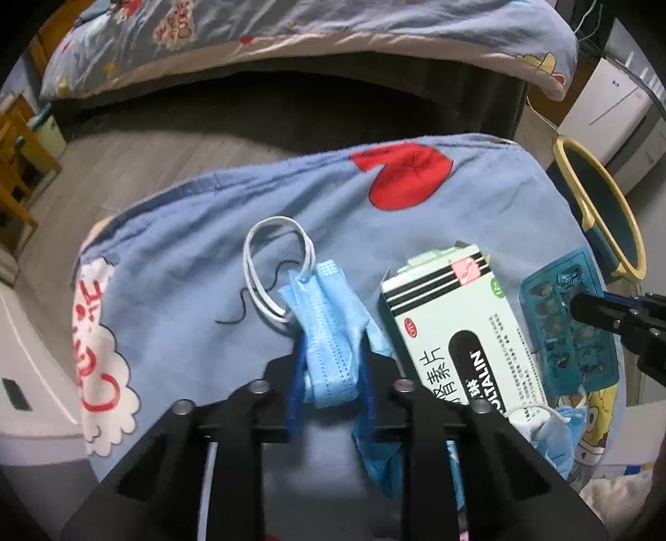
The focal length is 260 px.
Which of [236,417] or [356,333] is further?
[356,333]

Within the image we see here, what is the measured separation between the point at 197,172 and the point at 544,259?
2.033 feet

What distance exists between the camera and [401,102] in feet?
1.997

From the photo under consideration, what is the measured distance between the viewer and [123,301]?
0.124 meters

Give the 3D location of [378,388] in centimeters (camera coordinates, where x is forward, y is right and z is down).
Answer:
(8.1, 1.6, 3.9)

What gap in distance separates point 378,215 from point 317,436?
14.6 cm

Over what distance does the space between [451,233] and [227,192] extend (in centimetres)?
16.5

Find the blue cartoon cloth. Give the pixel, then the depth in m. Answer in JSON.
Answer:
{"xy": [187, 266], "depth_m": 0.143}

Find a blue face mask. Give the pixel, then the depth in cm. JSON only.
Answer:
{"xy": [329, 321], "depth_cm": 12.4}

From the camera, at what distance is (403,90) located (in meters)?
0.392

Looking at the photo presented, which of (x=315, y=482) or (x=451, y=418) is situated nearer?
(x=451, y=418)

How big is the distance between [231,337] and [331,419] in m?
0.074

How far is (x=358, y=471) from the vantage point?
0.115 m

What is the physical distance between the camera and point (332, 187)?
0.169 meters

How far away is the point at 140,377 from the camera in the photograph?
118mm

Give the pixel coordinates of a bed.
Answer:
[291, 46]

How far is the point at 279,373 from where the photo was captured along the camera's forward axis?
0.089m

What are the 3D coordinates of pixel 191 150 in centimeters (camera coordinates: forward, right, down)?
(50.8, -35.1, -30.7)

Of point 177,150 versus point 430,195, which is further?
point 177,150

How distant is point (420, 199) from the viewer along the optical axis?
182 millimetres
